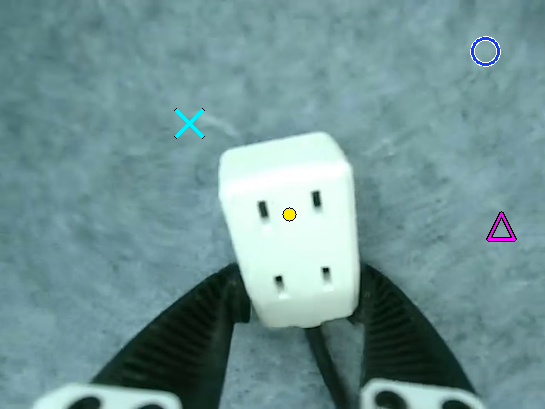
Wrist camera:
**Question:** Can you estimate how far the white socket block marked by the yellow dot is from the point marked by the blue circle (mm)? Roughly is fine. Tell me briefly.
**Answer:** approx 60 mm

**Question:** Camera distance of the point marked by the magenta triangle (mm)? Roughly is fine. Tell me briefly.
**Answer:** Its depth is about 109 mm.

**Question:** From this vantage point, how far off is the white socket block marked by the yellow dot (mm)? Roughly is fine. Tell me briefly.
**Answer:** 87 mm, roughly.

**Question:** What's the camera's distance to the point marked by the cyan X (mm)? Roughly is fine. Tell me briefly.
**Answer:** It's about 100 mm away.

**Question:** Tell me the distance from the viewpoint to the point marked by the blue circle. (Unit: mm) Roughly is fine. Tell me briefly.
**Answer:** Roughly 91 mm.

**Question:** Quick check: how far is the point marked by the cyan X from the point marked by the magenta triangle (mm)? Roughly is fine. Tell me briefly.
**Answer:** That's roughly 91 mm.

